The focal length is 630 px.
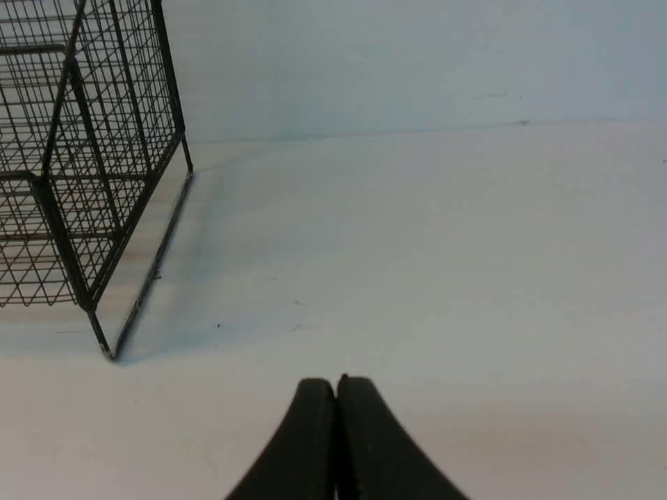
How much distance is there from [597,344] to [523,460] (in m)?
0.298

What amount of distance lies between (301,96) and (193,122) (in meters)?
0.116

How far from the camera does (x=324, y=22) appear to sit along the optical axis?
587 mm

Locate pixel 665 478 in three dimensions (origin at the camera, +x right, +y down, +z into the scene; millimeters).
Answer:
(46, 31, 89)

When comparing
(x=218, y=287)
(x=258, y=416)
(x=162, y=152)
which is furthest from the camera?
(x=162, y=152)

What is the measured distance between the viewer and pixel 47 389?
1.202 feet

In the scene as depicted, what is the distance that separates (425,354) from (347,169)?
256 millimetres

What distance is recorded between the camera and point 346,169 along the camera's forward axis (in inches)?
23.28

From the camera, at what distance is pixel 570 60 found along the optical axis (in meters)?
0.612

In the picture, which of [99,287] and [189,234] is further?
[189,234]

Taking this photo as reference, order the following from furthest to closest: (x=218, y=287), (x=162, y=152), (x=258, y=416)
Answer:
(x=162, y=152) → (x=218, y=287) → (x=258, y=416)

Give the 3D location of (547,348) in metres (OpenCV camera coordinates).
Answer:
(0.126, 0.059, 0.381)

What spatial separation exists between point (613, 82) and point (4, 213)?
57.5 cm

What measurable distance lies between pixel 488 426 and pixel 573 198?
26.0 centimetres

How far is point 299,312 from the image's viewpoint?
1.369 feet

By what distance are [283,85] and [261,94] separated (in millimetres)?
24

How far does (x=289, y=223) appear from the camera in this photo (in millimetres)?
516

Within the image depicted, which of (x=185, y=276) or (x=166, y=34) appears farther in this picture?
(x=166, y=34)

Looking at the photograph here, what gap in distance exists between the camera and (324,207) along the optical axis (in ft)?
1.753

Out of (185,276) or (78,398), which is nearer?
(78,398)

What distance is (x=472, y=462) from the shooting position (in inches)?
12.40

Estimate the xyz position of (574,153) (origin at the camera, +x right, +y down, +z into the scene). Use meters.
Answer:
(0.221, -0.088, 0.593)

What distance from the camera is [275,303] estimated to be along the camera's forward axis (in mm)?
429
